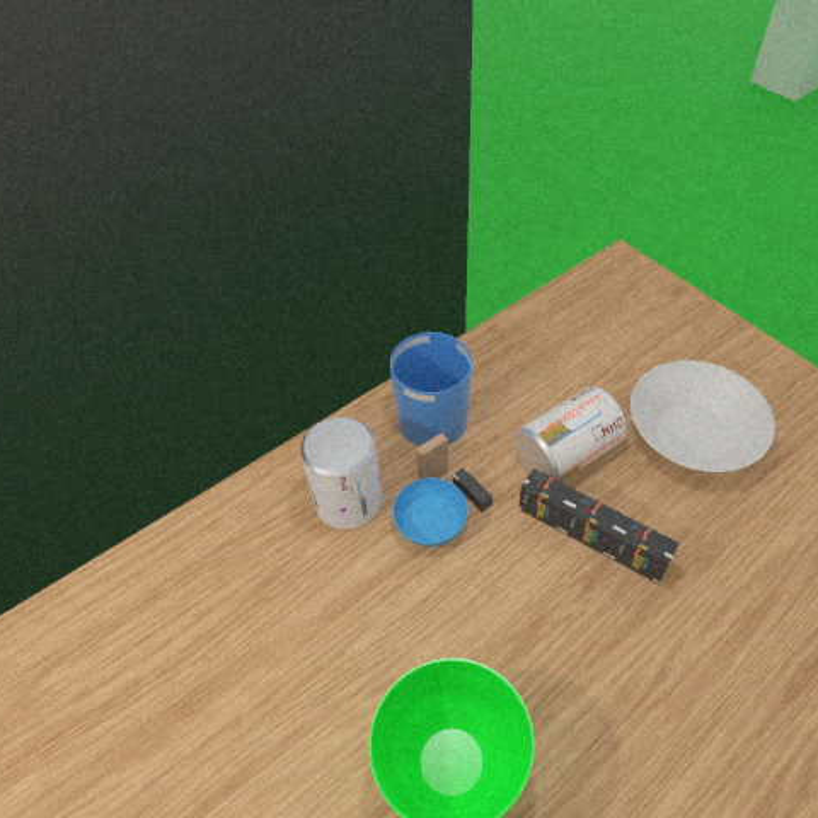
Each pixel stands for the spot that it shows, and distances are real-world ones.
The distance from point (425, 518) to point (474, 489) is 6 cm.
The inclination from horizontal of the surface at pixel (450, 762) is 0°.
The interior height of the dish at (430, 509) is 2 cm.
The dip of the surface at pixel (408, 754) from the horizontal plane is 43°.
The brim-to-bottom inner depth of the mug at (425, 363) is 10 cm.
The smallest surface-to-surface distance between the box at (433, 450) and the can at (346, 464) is 4 cm.
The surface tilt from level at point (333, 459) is 0°.
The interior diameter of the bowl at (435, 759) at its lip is 13 cm.
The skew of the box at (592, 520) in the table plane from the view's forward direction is 52°.
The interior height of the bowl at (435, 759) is 7 cm.
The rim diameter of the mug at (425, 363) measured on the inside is 9 cm.
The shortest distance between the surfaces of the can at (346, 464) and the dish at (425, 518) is 2 cm.
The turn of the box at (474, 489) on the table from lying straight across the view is 53°.
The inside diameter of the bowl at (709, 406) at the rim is 16 cm.
